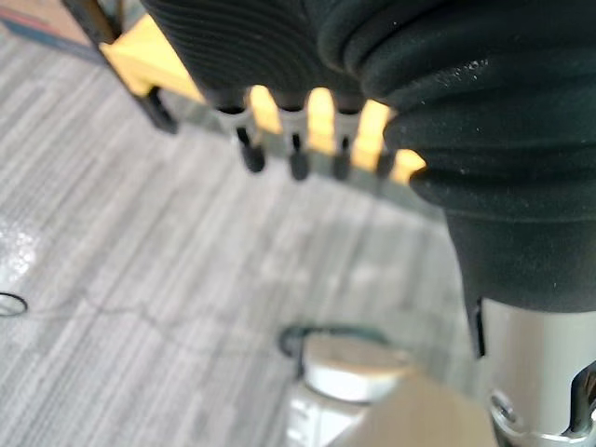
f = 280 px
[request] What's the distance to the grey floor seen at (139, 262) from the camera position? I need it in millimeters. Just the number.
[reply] 512
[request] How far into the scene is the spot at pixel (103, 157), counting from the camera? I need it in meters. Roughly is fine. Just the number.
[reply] 0.58
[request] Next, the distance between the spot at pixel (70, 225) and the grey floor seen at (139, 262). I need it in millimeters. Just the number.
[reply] 159
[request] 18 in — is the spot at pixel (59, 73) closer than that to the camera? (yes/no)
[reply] No
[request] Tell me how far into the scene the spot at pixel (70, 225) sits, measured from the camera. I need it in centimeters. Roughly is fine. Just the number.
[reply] 53
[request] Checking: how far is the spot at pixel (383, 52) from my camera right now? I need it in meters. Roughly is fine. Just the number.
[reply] 0.06
